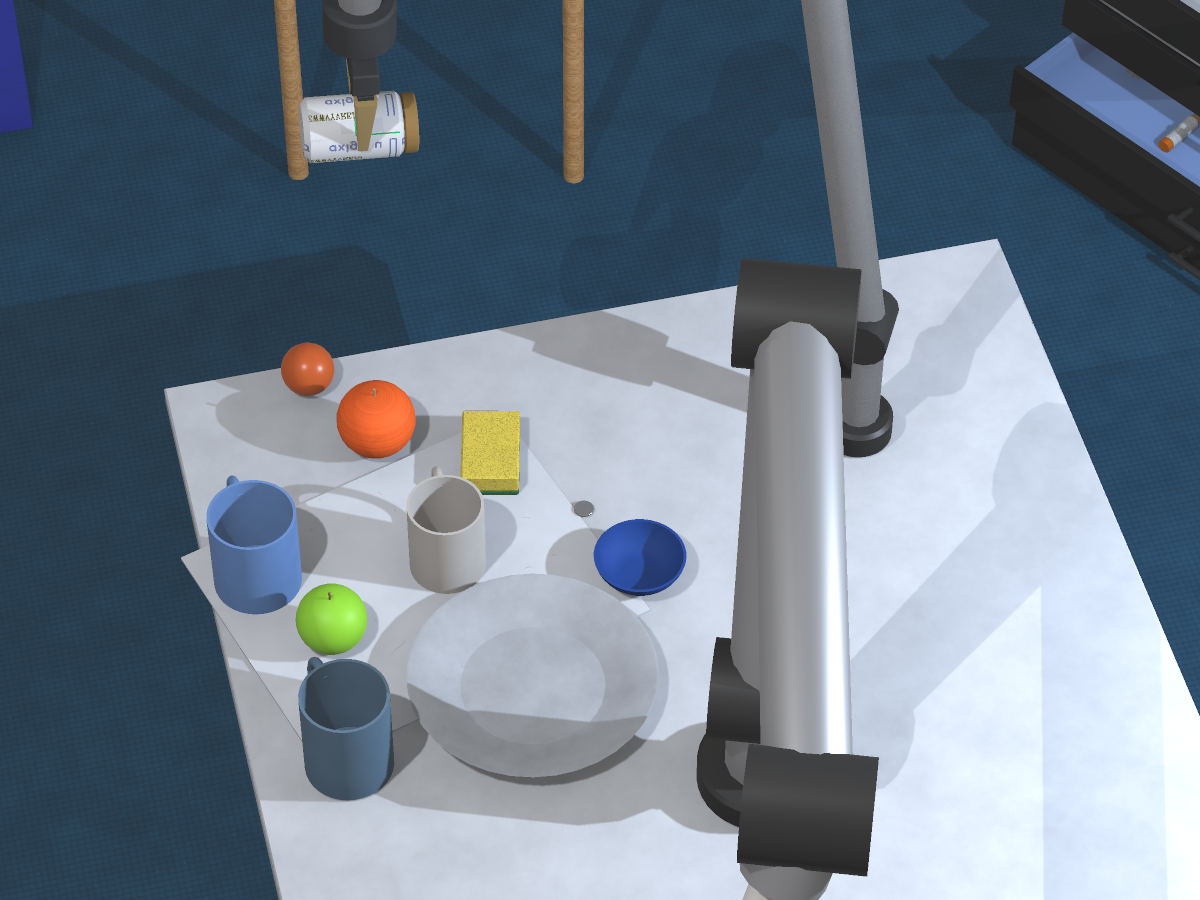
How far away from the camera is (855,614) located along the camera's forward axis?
3925 mm

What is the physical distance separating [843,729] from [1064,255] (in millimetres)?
2159

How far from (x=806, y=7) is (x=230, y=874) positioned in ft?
4.875

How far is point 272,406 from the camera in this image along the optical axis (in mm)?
4100

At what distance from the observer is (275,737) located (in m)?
3.825

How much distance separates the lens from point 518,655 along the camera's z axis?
3.882 metres

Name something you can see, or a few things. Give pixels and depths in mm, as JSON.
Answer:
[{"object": "mug", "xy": [254, 546], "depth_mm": 3970}]

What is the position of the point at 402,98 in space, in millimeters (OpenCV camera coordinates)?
(-200, -357, 3918)

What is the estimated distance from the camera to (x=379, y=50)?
3.801 meters

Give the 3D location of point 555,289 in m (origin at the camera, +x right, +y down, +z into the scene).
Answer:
(-0.060, -0.216, 5.193)

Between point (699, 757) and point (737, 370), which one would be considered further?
point (737, 370)

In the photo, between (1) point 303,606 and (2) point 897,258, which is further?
(2) point 897,258

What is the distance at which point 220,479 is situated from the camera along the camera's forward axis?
4036 millimetres

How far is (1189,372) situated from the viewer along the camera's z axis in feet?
16.738

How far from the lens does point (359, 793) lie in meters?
3.767

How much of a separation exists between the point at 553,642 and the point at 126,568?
113.8 cm

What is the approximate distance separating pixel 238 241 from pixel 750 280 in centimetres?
195.1

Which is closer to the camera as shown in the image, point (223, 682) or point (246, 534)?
point (246, 534)
